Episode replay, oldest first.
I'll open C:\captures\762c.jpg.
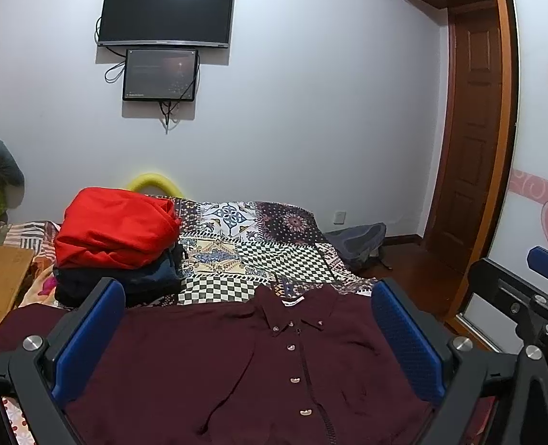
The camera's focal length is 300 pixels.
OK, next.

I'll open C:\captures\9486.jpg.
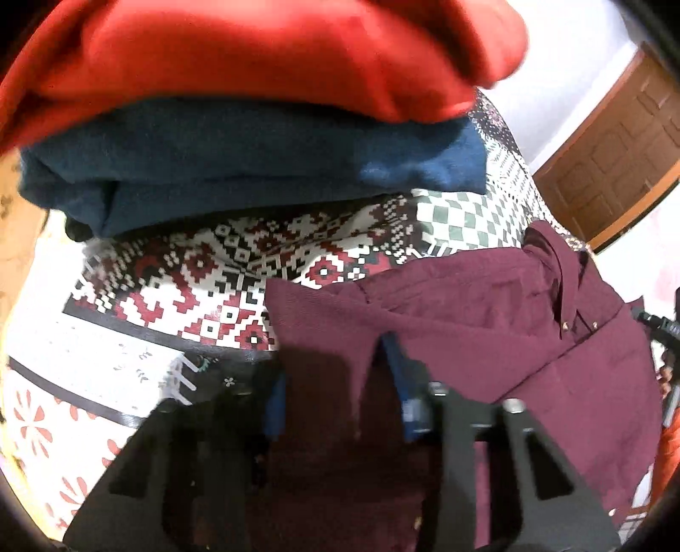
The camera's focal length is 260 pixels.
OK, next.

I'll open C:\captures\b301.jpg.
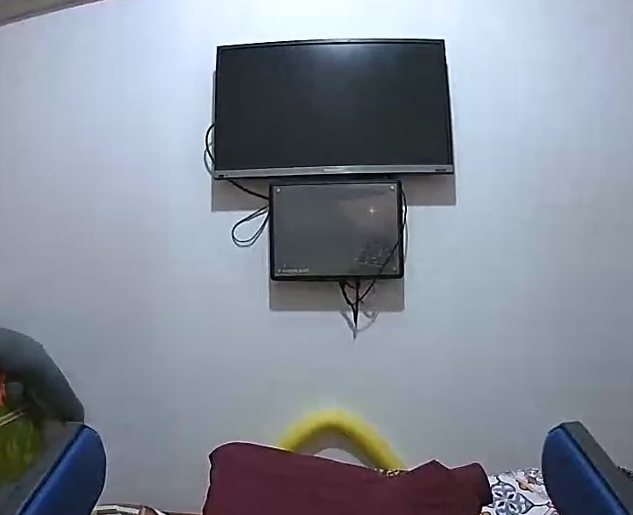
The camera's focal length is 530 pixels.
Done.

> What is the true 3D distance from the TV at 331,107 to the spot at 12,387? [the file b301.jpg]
Around 1.30 m.
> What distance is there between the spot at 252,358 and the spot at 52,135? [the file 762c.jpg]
Around 1.64 m.
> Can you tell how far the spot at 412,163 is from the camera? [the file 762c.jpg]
Around 2.10 m.
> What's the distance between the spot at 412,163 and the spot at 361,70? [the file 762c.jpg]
Around 0.84 m.
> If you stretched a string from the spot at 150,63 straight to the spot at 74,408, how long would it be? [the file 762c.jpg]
Around 1.52 m.
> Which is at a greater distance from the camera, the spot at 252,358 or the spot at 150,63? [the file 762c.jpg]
The spot at 150,63.
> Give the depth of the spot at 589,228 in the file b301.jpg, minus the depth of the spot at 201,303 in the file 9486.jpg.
1.45 m.
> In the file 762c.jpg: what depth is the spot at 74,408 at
Around 0.25 m.
